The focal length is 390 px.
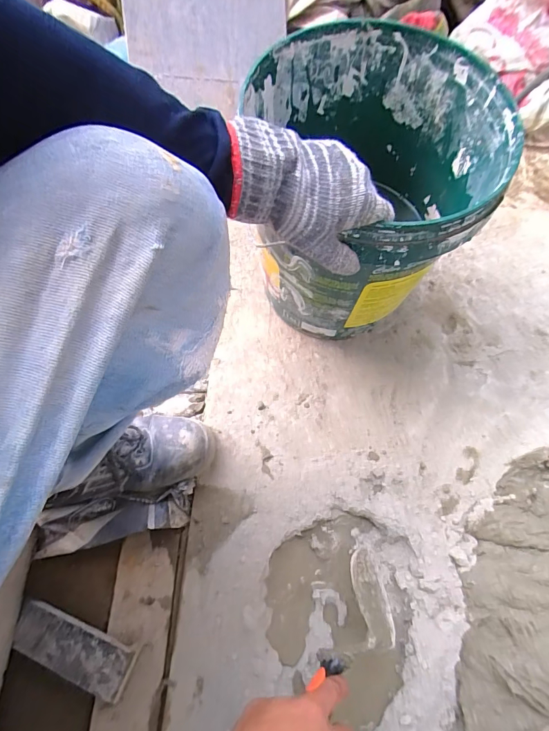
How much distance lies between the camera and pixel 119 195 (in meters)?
0.181

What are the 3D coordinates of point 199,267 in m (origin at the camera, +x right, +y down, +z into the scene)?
(-0.042, -0.055, 0.216)

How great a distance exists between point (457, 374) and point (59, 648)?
68.7cm

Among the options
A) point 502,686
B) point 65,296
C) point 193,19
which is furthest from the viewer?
point 193,19

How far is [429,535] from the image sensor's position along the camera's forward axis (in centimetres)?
52.7

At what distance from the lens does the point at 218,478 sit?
59.0 cm

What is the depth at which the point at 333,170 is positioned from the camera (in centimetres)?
33.2

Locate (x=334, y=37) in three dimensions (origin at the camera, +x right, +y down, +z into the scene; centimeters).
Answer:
(7.1, -39.0, 45.9)

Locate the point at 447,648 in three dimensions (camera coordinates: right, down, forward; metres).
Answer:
(0.216, 0.353, 0.482)

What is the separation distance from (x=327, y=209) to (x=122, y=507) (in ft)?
1.581

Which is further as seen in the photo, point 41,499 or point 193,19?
point 193,19

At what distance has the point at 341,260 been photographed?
36.8 cm

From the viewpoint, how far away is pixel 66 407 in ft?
0.625

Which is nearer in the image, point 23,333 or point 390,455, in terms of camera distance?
point 23,333

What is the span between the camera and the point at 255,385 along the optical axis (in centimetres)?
63.9

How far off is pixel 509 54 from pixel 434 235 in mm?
697

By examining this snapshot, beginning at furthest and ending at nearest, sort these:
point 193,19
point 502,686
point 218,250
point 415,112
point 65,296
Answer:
point 193,19 → point 415,112 → point 502,686 → point 218,250 → point 65,296

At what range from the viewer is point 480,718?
17.44 inches

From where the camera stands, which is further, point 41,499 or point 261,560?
point 261,560

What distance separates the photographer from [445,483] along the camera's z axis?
0.581 m

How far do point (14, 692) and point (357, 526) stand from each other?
47.9cm

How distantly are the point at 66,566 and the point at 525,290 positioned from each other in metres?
0.872

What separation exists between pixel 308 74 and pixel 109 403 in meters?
0.486
